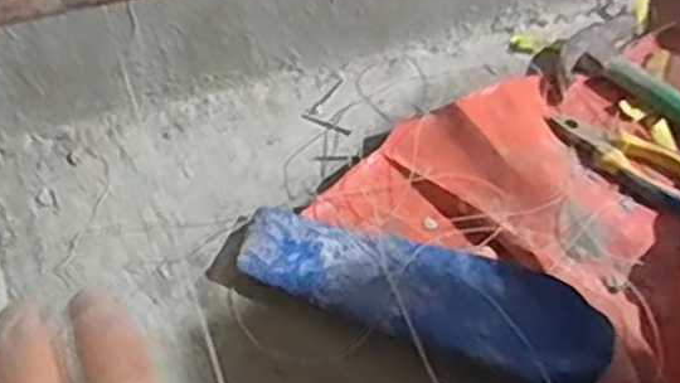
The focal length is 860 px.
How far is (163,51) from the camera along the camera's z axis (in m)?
0.815

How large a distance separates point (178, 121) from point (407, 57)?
0.255 meters

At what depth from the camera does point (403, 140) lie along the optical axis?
2.877 ft

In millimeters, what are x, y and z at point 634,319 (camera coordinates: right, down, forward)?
(251, 111, 782)

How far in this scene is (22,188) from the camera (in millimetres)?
832

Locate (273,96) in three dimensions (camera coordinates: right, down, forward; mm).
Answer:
(-70, -100, 915)

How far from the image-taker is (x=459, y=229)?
2.741 feet

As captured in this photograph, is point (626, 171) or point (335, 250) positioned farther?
point (626, 171)

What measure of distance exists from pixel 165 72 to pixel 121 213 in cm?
14.5

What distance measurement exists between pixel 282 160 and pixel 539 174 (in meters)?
0.248

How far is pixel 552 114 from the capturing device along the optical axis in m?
0.921

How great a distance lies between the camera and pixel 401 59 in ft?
3.101

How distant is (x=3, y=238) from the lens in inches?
31.23

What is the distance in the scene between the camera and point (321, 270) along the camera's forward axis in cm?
78.1

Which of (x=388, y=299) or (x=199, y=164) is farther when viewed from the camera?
(x=199, y=164)

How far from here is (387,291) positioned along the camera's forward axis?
2.514ft

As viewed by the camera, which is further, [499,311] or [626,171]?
[626,171]

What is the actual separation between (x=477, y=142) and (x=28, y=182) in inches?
17.53

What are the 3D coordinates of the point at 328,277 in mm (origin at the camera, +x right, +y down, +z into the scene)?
(-11, 77, 776)

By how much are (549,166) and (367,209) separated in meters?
0.183
